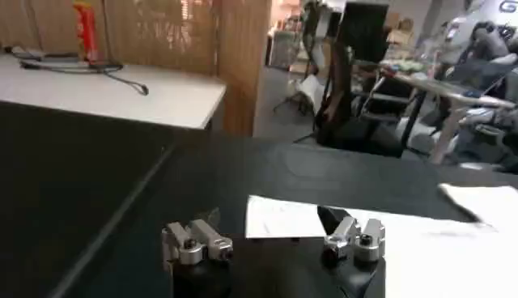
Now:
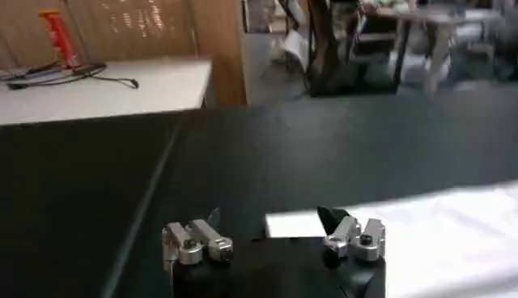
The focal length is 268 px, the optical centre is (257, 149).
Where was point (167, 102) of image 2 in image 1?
[171, 115]
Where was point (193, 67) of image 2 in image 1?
[208, 87]
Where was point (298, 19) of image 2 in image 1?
[319, 65]
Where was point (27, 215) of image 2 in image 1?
out of view
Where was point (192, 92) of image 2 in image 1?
[200, 112]
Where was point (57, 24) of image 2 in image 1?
[86, 18]
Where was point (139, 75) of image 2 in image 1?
[152, 83]
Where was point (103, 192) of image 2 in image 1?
[72, 197]
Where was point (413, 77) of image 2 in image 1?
[419, 144]
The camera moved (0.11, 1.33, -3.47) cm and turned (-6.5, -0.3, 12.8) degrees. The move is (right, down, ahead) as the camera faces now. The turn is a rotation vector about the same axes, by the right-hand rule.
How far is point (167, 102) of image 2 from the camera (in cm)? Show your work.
Same point in image 1: (171, 115)
Lens distortion: small
Corrected for the turn = (171, 115) rotated by (6.5, 0.3, -12.8) degrees = (162, 104)
Parallax in x = 162 − 167 = -5 px, too small to triangulate
Depth by eye ≈ 72.1 cm
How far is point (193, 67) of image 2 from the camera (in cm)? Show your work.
Same point in image 1: (208, 87)
Lens distortion: small
Corrected for the turn = (208, 87) rotated by (6.5, 0.3, -12.8) degrees = (192, 67)
Parallax in x = 192 − 193 = -1 px, too small to triangulate
Depth by eye ≈ 99.3 cm
